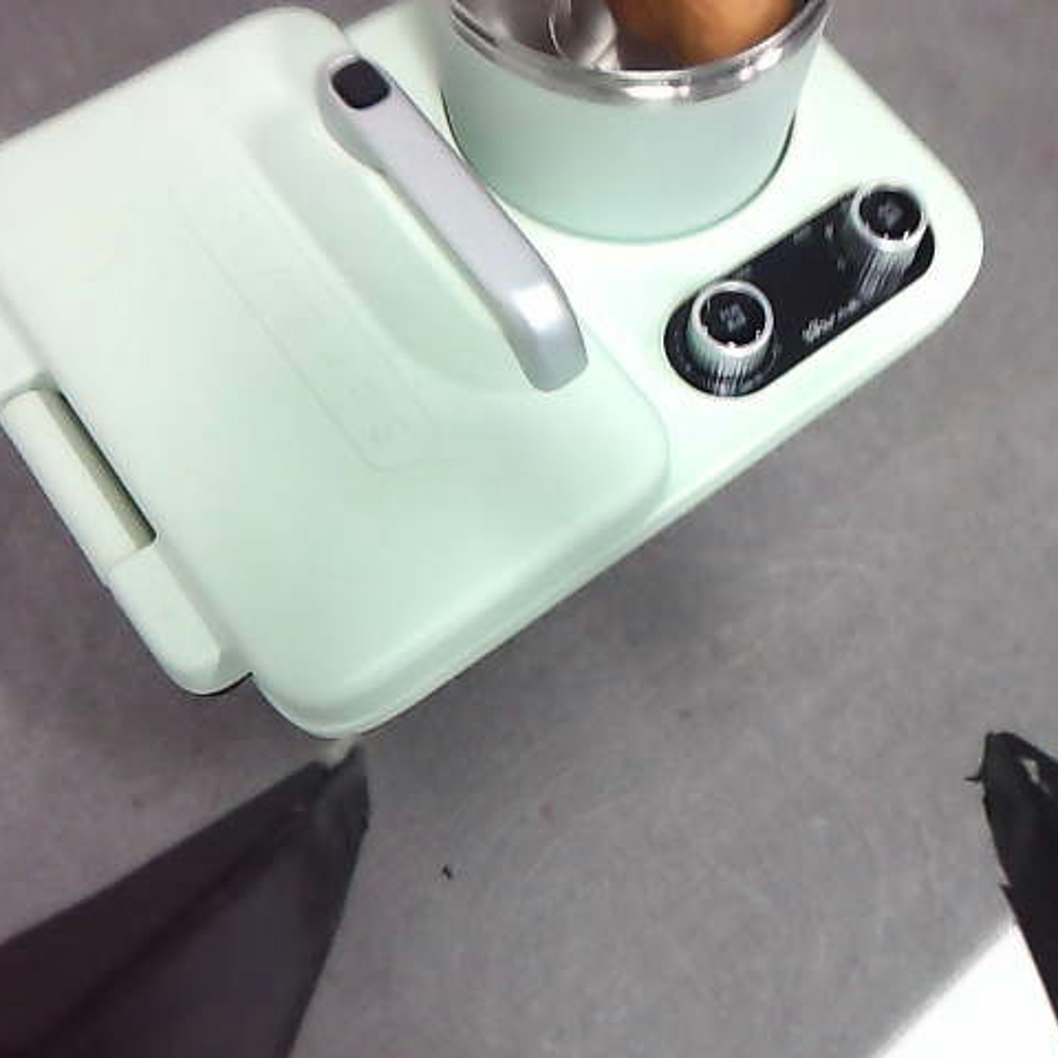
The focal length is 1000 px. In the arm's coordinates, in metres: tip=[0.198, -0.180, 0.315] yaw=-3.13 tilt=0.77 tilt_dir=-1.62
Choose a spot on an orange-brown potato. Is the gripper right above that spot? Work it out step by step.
Orange-brown potato: at (721, 34)
Spot straight below the gripper: (640, 903)
Error right in the picture ≈ 0.025 m
Error up in the picture ≈ 0.290 m
Picture right, in the arm's axes = (cos(yaw), sin(yaw)) = (cos(-3.13), sin(-3.13)) = (-1.000, -0.012)
Picture up, in the arm's axes = (-sin(yaw), cos(yaw)) = (0.012, -1.000)
Move = error right * picture right + error up * picture up = 0.025 * (-1.000, -0.012) + 0.290 * (0.012, -1.000) = (-0.022, -0.290) m
New position = tip + move = (0.198, -0.180) + (-0.022, -0.290) = (0.176, -0.470) m
Length of the move = sqrt((-0.022)^2 + (-0.290)^2) = 0.291 m
Lined up (within 0.02 m)? 0.291 >= 0.02, so no
